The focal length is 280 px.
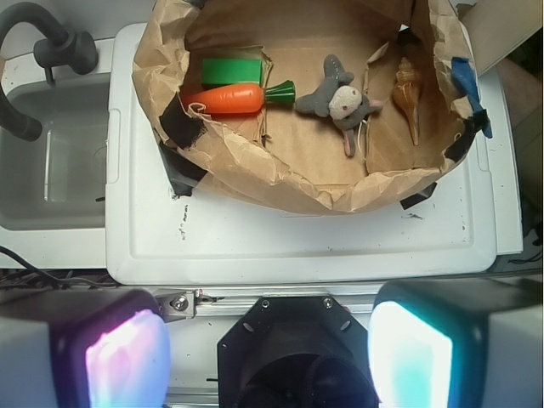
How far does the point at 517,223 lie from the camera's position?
0.282 metres

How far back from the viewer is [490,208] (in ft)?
0.931

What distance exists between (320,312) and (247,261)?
0.281 ft

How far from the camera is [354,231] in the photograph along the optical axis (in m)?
0.284

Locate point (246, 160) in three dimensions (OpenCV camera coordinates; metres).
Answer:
(-0.007, -0.029, 0.172)

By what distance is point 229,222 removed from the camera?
290mm

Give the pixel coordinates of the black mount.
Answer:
(289,341)

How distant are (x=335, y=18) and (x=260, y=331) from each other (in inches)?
13.00

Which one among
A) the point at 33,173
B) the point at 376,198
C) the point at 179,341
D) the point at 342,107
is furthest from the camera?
the point at 33,173

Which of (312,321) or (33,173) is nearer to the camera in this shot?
(312,321)

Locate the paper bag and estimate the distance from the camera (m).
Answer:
(280, 182), 0.168 m

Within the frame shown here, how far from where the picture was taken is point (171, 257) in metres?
0.290

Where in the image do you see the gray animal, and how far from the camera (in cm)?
(339, 104), 25.2 cm

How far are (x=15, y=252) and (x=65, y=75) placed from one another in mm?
229

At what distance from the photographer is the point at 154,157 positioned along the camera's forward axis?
0.987 ft

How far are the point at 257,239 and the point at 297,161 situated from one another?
0.089 m

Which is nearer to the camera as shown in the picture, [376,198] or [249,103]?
[376,198]

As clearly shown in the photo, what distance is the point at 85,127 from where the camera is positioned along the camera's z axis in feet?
1.261

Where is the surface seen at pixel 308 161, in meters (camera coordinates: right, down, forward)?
(0.052, -0.047, 0.287)

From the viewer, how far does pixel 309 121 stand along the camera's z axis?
0.291m

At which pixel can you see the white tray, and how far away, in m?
(297,246), 0.285 m
